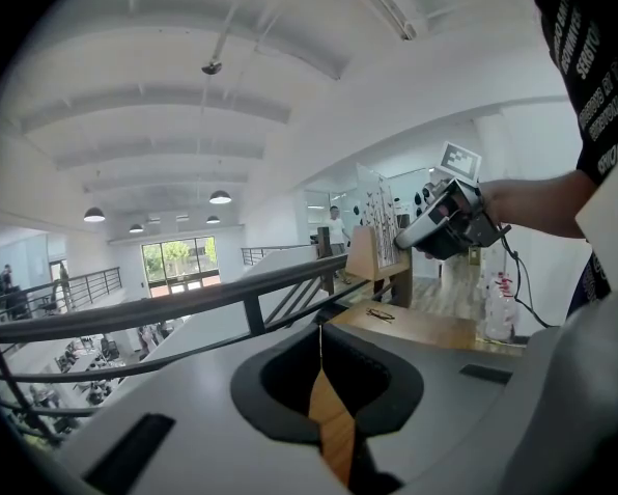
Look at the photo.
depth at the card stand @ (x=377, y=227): 0.205 metres
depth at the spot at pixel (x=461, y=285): 2.060 metres
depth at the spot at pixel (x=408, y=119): 1.233 metres
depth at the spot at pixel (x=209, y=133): 2.670 metres
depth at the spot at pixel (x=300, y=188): 3.345 metres
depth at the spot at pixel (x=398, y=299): 1.448 metres
